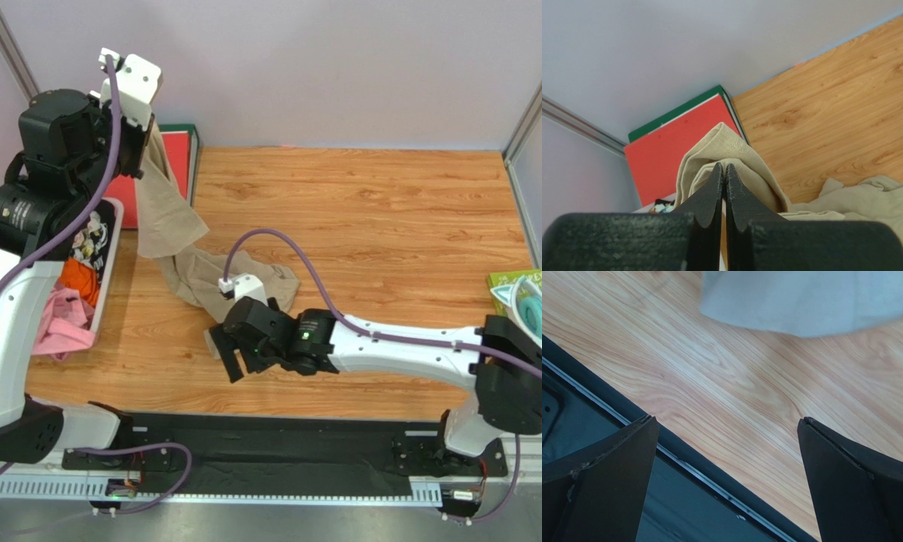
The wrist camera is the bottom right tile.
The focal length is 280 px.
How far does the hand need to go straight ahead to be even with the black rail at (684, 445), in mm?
roughly 48 mm
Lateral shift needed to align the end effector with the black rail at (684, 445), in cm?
left 4.0 cm
